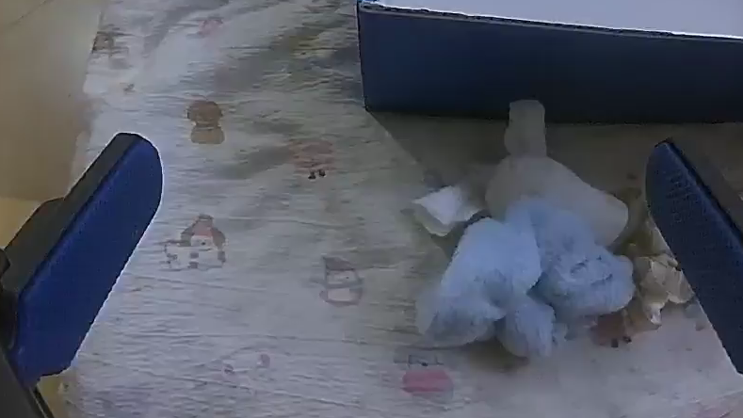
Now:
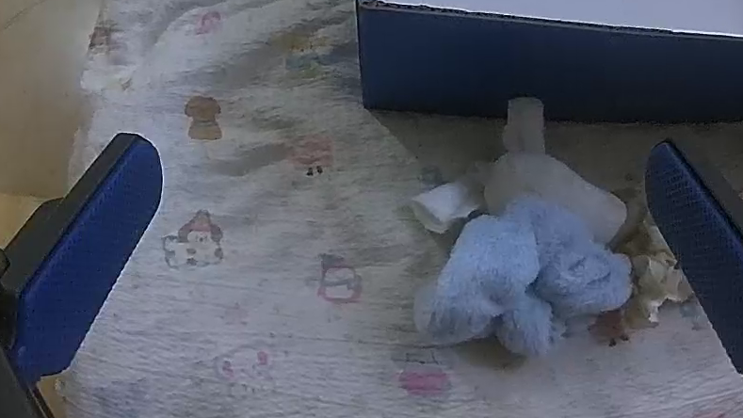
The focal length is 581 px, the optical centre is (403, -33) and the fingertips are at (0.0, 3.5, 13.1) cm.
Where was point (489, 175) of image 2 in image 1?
[490, 178]
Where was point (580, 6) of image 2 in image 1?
[582, 10]
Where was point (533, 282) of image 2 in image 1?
[535, 285]
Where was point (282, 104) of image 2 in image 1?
[284, 107]
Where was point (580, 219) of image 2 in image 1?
[582, 221]
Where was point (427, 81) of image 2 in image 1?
[428, 84]
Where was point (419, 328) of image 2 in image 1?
[421, 329]
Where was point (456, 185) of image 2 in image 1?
[458, 188]
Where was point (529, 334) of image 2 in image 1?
[531, 336]
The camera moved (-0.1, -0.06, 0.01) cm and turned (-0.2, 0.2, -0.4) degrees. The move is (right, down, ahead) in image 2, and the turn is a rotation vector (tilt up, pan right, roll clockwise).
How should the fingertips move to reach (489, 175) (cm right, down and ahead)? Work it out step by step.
Match in image 1: (490, 178)
Lens distortion: small
Without the rotation = (490, 178) rotated by (0.2, -0.2, 0.4) degrees = (486, 176)
Parallax in x = 486 - 489 = -3 px, too small to triangulate
Estimated depth ≈ 24.4 cm
Right of the camera ≈ 3.8 cm
Down from the camera ≈ 9.2 cm
Offset = (right, down, depth) - fingertips = (3.8, 9.2, 24.4) - (0.0, 3.5, 13.1) = (3.8, 5.7, 11.3) cm
Between the fingers? no
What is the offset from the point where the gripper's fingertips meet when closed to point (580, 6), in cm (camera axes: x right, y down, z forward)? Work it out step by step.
Match in image 1: (582, 10)
Lens distortion: small
Without the rotation = (582, 10) rotated by (0.2, -0.2, 0.4) degrees = (579, 9)
Parallax in y = 9 - 6 = 3 px, too small to triangulate
Estimated depth ≈ 34.3 cm
Right of the camera ≈ 10.8 cm
Down from the camera ≈ 2.4 cm
Offset = (right, down, depth) - fingertips = (10.8, 2.4, 34.3) - (0.0, 3.5, 13.1) = (10.8, -1.1, 21.2) cm
Between the fingers? no
